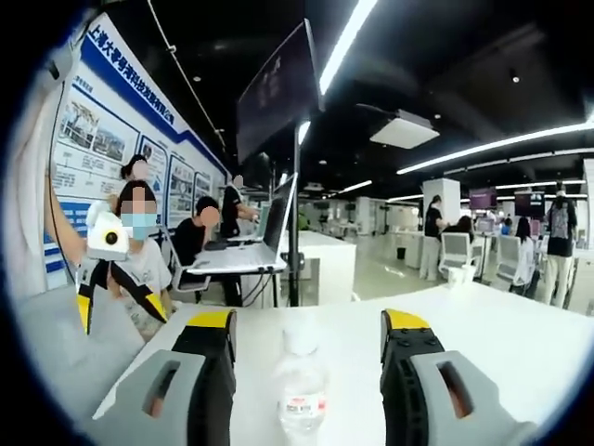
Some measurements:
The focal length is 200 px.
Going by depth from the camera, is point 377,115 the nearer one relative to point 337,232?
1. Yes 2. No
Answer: 1
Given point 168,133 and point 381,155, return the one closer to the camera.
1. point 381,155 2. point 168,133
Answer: 2
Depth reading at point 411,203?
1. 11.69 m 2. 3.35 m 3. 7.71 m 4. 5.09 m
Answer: 4
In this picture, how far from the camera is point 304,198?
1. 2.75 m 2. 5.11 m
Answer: 2
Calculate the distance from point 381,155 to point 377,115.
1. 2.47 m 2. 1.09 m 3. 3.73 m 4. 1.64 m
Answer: 4
